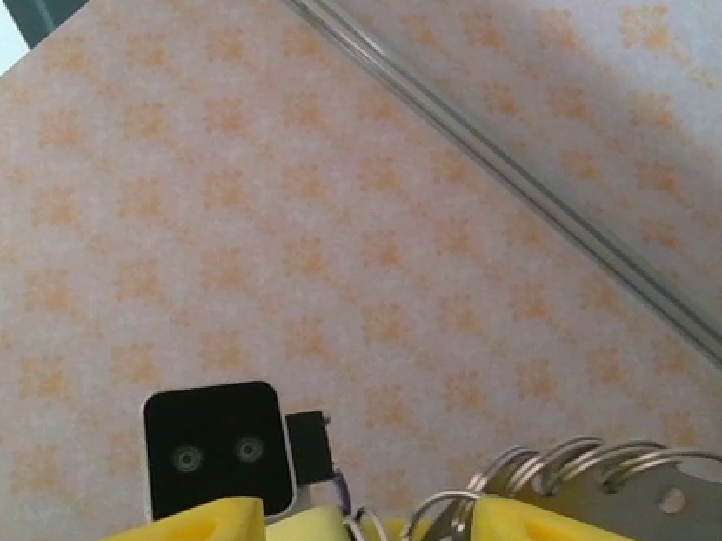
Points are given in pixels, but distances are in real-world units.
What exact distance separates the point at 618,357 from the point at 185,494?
75.3 cm

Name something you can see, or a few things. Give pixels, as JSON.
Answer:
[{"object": "keyring", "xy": [642, 498]}]

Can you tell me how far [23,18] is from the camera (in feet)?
8.996

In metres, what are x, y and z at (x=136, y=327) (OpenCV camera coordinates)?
(-0.247, 0.063, 0.753)

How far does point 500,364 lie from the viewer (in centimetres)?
81.6

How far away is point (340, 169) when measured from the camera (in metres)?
0.834

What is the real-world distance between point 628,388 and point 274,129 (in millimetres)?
542

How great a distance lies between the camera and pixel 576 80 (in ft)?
2.267

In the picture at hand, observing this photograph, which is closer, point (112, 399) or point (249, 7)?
point (112, 399)

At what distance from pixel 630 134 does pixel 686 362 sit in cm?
33.4

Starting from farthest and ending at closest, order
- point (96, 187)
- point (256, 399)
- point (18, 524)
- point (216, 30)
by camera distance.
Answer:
point (216, 30)
point (96, 187)
point (18, 524)
point (256, 399)

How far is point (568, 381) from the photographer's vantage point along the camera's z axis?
82.7 cm

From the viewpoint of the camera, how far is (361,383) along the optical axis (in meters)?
0.783

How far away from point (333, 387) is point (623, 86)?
44.0 centimetres

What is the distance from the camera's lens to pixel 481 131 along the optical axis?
0.857m

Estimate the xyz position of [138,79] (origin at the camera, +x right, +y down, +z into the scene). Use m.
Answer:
(-0.266, -0.229, 0.815)

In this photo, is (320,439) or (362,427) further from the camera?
(362,427)

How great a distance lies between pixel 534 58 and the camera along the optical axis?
70.4 cm
